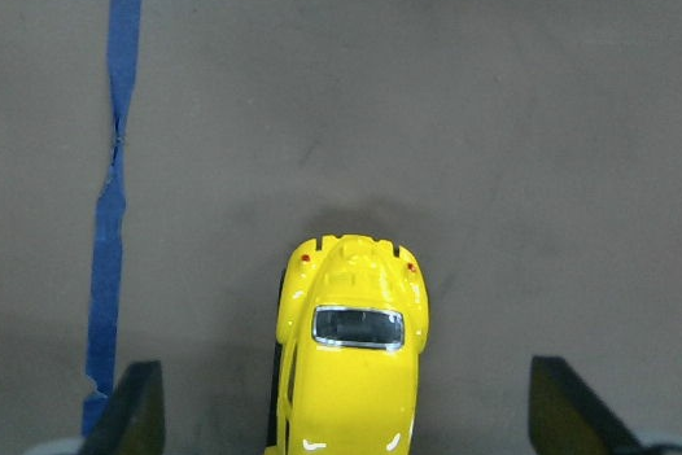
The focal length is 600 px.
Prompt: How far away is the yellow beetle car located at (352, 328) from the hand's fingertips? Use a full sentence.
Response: From the end effector fingertips to the yellow beetle car located at (352, 328) it is 14 millimetres.

